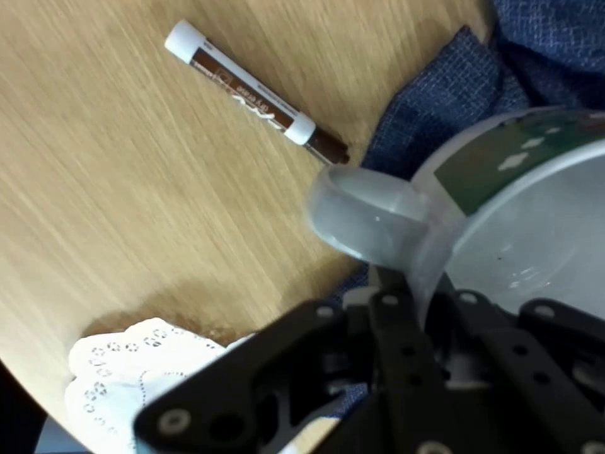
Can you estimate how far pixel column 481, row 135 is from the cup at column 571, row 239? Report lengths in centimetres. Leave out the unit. 8.3
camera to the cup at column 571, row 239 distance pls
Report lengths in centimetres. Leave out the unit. 19.8
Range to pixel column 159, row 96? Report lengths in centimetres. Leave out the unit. 27.4
